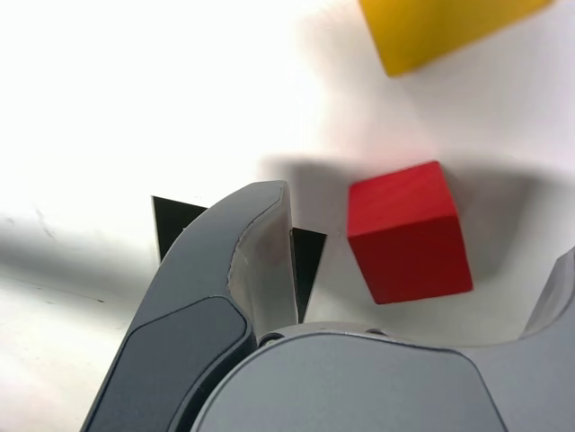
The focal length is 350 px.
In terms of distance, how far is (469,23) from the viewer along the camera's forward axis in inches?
3.35

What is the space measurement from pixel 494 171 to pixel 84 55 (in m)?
0.183

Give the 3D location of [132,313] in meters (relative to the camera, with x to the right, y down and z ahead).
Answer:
(-0.115, 0.073, 0.264)

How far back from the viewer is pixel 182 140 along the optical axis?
6.57 inches

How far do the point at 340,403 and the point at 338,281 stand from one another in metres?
0.154

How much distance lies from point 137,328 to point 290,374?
3.5 centimetres

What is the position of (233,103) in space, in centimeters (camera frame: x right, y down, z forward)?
(-2.2, -4.9, 15.1)

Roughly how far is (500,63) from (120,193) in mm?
187

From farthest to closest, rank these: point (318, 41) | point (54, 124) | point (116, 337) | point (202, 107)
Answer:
point (116, 337) > point (54, 124) > point (202, 107) > point (318, 41)

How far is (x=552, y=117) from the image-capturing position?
13.1 centimetres

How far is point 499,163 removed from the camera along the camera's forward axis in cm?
14.5

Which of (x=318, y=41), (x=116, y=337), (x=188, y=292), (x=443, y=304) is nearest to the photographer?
(x=188, y=292)

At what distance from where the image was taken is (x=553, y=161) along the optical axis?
5.51 inches

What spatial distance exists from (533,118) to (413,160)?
45 millimetres

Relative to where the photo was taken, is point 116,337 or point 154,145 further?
point 116,337

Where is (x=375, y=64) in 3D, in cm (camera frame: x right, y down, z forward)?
(3.4, -5.7, 13.1)

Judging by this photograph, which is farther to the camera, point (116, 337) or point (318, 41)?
point (116, 337)

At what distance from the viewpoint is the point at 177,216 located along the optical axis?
0.644 feet

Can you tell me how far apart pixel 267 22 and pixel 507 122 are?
0.327 feet

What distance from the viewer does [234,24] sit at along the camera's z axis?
133mm

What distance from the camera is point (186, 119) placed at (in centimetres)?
16.0

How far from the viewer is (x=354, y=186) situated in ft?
0.525

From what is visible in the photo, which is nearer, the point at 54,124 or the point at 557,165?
the point at 557,165
